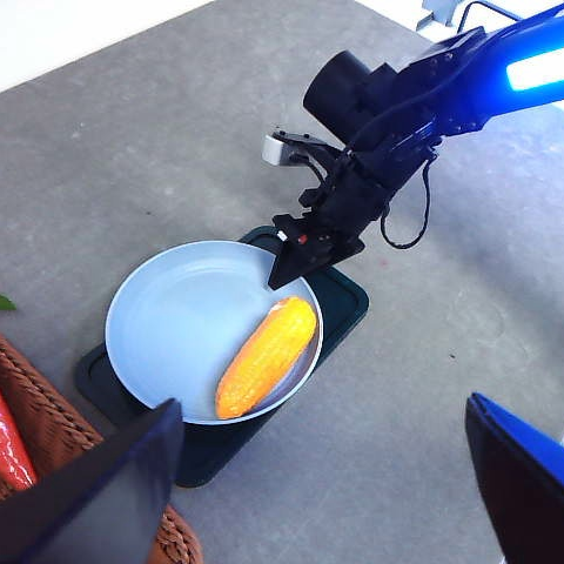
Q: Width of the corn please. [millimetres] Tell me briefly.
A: The corn has a width of 47 mm.
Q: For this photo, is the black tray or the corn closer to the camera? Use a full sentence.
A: When the black tray and the corn are compared by distance to the camera, the closer is the corn.
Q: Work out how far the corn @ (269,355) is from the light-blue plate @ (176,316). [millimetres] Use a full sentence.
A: The distance from the corn to the light-blue plate is 117 mm.
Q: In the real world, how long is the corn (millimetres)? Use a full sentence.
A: A ruler laid along the corn would read about 136 mm.
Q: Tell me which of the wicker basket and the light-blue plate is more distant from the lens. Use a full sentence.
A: Of the wicker basket and the light-blue plate, the more remote from the camera is the light-blue plate.
